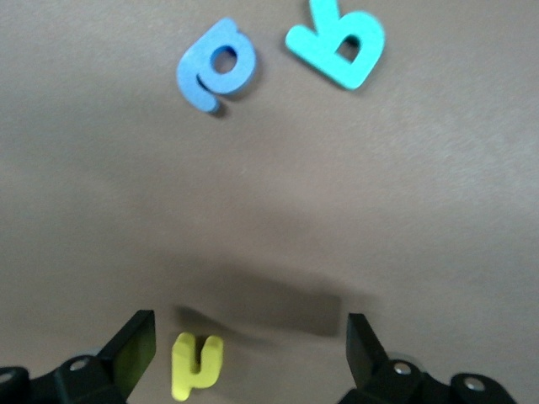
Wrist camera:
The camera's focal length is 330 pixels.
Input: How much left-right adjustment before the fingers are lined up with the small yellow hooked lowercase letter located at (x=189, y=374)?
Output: For the fingers to line up with the small yellow hooked lowercase letter located at (x=189, y=374), the hand should shift 3.0 cm to the left.
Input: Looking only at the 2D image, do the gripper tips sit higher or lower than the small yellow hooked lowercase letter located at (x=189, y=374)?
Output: In the 2D image, the gripper tips appear higher than the small yellow hooked lowercase letter located at (x=189, y=374).
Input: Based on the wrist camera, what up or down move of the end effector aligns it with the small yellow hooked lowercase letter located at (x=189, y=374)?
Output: Viewed through the wrist-mounted camera, the small yellow hooked lowercase letter located at (x=189, y=374) is displaced vertically from the gripper's boresight by 2.0 cm down.
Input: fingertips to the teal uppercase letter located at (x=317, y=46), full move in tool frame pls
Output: To bring the fingertips to the teal uppercase letter located at (x=317, y=46), the gripper must move 2.7 cm to the right, 12.6 cm up and 3.0 cm back.
